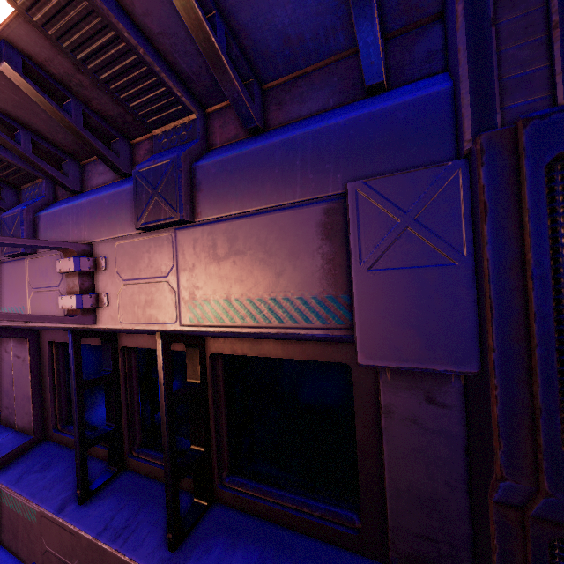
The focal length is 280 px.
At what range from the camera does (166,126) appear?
1.87 metres

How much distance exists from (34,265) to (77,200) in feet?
2.80

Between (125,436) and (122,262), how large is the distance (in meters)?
1.99

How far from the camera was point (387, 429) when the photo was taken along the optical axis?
1.63 meters

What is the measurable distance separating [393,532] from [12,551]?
3.84 metres

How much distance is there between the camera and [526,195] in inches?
30.0

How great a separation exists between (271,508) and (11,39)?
11.0 feet

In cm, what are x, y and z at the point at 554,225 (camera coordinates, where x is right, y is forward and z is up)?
(75, 78, 16)

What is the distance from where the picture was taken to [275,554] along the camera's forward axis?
1925 mm

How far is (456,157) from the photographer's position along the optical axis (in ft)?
3.56

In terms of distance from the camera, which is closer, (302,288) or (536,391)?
(536,391)

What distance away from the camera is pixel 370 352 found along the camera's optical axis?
3.71 feet

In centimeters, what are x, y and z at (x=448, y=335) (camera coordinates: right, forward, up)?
(60, 101, -19)

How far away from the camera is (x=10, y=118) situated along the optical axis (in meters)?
2.04

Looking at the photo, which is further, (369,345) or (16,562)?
(16,562)

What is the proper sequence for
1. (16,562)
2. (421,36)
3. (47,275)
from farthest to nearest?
(16,562), (47,275), (421,36)

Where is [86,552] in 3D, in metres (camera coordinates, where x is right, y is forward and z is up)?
(-1.58, 2.29, -2.20)

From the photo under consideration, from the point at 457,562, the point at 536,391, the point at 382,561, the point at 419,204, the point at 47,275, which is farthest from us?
the point at 47,275

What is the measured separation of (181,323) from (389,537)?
175cm

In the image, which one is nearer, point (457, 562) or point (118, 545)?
point (457, 562)

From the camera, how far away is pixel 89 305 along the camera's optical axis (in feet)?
6.75

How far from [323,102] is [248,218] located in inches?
28.5

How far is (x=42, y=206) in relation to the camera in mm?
2561
